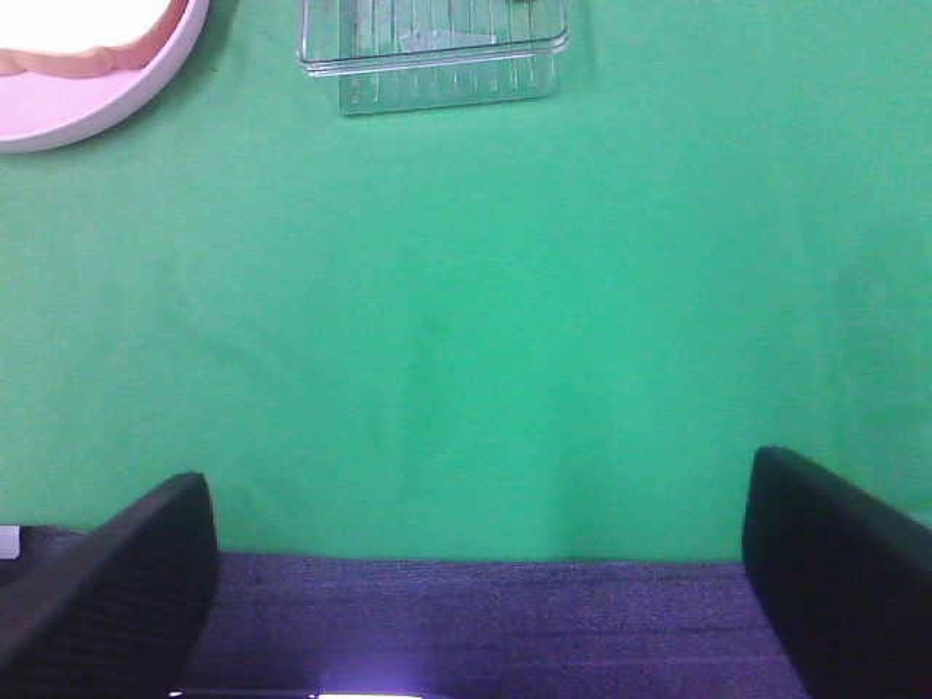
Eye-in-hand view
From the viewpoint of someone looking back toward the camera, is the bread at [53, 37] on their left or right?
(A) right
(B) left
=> A
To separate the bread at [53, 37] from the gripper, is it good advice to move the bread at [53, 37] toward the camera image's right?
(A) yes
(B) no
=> B
